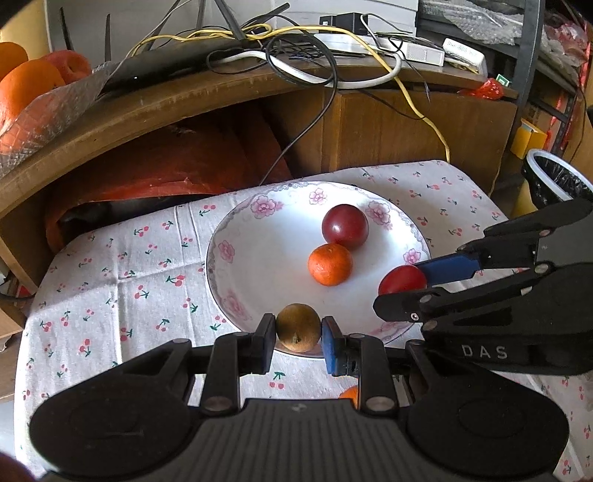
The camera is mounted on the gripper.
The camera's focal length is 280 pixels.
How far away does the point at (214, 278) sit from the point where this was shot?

0.200 metres

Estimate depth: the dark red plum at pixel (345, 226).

0.227 metres

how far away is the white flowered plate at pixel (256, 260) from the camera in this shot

0.240 metres

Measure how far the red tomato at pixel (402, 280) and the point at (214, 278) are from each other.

0.133 metres

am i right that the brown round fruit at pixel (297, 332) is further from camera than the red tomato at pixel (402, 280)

no

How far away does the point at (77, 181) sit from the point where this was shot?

0.255 metres

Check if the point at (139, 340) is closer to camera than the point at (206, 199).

yes

